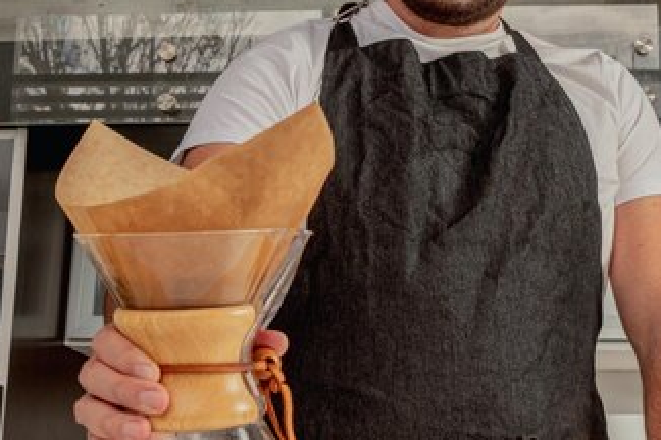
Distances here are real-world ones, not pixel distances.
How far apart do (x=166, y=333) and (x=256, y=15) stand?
219 centimetres

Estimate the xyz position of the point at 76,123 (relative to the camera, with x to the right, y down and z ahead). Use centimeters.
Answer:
(-50, -19, 266)

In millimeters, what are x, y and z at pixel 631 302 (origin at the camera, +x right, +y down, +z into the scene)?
(317, 87, 1415)

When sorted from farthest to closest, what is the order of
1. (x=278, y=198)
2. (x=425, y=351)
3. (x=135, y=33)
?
(x=135, y=33), (x=425, y=351), (x=278, y=198)

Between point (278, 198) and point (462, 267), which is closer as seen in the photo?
point (278, 198)

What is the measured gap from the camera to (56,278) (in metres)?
2.89

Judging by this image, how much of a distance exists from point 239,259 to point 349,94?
33.5 inches

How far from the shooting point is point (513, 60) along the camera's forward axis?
145cm

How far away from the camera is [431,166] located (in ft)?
4.42

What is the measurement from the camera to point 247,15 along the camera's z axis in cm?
271

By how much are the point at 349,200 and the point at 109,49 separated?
149 centimetres

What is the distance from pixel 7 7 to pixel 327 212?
1.64 meters

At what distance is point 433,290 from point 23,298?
5.27 feet

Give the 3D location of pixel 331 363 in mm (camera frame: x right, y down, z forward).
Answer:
(1, 136, 1288)

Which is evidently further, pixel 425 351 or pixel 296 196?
pixel 425 351

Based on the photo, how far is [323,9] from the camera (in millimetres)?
2715

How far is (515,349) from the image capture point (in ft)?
4.18

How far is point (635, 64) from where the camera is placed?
102 inches

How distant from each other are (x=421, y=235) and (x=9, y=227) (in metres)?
1.58

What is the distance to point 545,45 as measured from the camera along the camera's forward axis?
1547 millimetres

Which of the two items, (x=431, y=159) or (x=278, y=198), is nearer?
(x=278, y=198)

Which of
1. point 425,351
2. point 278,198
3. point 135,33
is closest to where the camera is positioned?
point 278,198

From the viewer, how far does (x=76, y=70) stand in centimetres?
271
